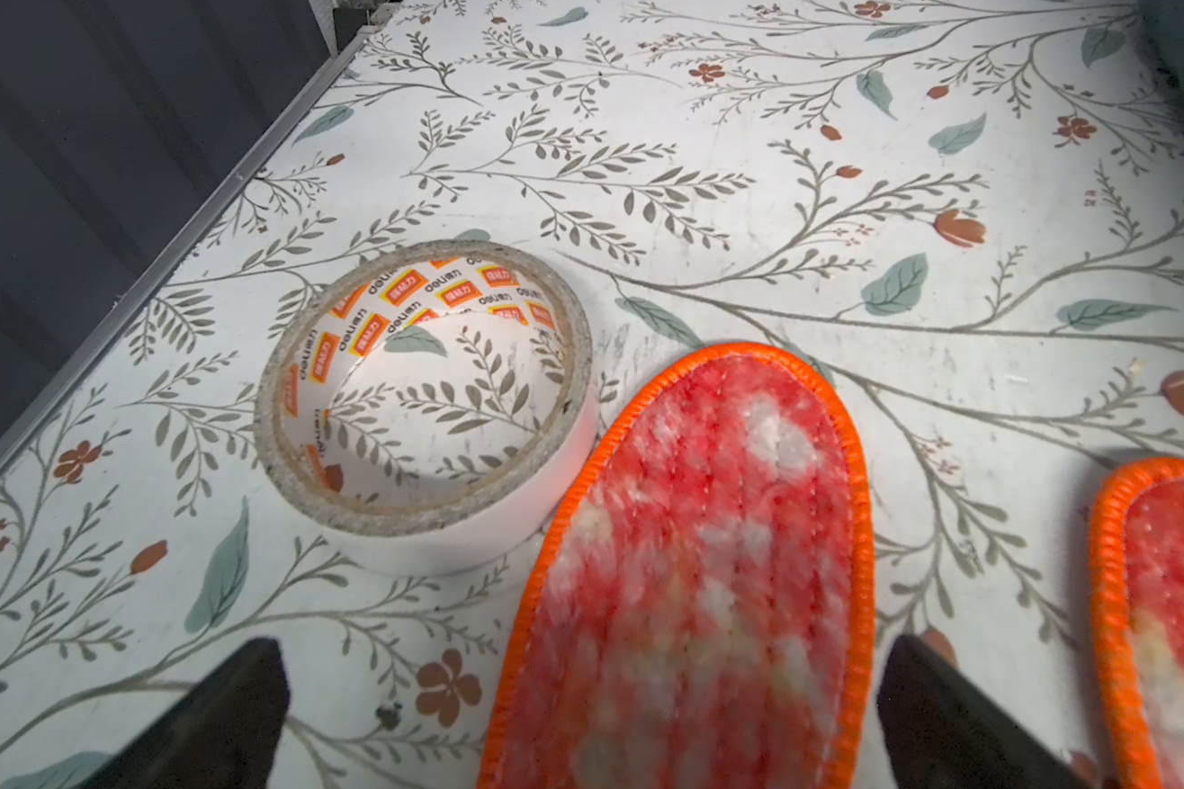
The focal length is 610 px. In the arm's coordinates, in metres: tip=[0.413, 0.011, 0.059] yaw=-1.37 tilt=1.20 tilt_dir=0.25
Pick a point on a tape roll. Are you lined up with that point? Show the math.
Tape roll: pixel (427, 394)
Where the gripper would land, going straight down: (599, 721)
Gap right in the picture: about -0.051 m
Gap up in the picture: about 0.082 m
Picture right, in the arm's axes = (cos(yaw), sin(yaw)) = (cos(-1.37), sin(-1.37)) = (0.199, -0.980)
Picture up, in the arm's axes = (-sin(yaw), cos(yaw)) = (0.980, 0.199)
Move = gap right * picture right + gap up * picture up = -0.051 * (0.199, -0.980) + 0.082 * (0.980, 0.199) = (0.070, 0.066) m
New position = tip + move = (0.413, 0.011) + (0.070, 0.066) = (0.483, 0.077) m
Distance to move = sqrt(0.070^2 + 0.066^2) = 0.096 m
Lined up (within 0.02 m)? 0.096 >= 0.02, so no
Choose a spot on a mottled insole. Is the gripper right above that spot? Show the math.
Mottled insole: pixel (697, 580)
Where the gripper would land, going straight down: (599, 721)
Gap right in the picture: about 0.024 m
Gap up in the picture: about 0.026 m
Picture right, in the arm's axes = (cos(yaw), sin(yaw)) = (cos(-1.37), sin(-1.37)) = (0.199, -0.980)
Picture up, in the arm's axes = (-sin(yaw), cos(yaw)) = (0.980, 0.199)
Move = gap right * picture right + gap up * picture up = 0.024 * (0.199, -0.980) + 0.026 * (0.980, 0.199) = (0.030, -0.018) m
New position = tip + move = (0.413, 0.011) + (0.030, -0.018) = (0.443, -0.007) m
Distance to move = sqrt(0.030^2 + (-0.018)^2) = 0.035 m
Lined up (within 0.02 m)? 0.035 >= 0.02, so no
